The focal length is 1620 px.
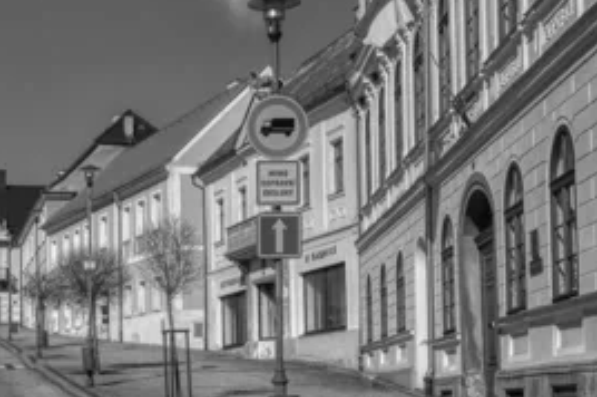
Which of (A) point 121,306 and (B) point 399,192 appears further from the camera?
(A) point 121,306

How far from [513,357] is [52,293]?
56.3 meters

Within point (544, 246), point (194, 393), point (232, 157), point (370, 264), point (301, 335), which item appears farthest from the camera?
point (232, 157)

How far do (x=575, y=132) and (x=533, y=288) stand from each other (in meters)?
3.06

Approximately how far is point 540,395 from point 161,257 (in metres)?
39.7

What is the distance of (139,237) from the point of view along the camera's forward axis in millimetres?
69475

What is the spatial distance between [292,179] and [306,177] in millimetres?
28642

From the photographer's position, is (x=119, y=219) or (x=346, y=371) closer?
(x=346, y=371)

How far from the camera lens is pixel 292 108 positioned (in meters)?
16.1

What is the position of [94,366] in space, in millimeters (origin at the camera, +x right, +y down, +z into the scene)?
(-4460, 3680, 35389)

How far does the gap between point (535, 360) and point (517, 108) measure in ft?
10.6

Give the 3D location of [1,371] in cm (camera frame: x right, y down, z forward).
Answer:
(-755, 438, 4098)

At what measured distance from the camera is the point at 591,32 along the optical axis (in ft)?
53.6

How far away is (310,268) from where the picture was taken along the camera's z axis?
44.8m

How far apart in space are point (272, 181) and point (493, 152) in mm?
6732

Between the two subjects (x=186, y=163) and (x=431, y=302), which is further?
(x=186, y=163)

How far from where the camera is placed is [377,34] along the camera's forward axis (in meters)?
31.9

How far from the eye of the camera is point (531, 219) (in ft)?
65.4

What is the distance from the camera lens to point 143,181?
69739mm

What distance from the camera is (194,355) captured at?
53.3 metres

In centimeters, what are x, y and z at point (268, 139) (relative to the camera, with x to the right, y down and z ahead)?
(-30, -59, 1608)

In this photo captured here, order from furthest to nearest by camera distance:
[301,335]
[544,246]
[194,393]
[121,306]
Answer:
[121,306] > [301,335] > [194,393] > [544,246]

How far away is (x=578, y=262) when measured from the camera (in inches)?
692
